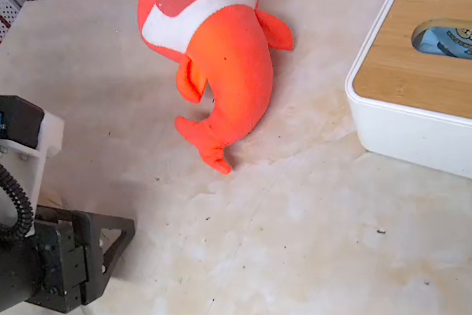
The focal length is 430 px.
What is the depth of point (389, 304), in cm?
29.6
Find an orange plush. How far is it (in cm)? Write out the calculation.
Position in the image: (206, 27)
Edges: (178, 66), (287, 25)
Apparent span = √((287 − 178)² + (66 − 25)²) = 116 px
Physical span ≈ 11.1 cm
Distance from the camera = focal length × physical span / apparent span = 430 × 11.1 / 116 = 41.1 cm
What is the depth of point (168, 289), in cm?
37.2
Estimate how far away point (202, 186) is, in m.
0.402
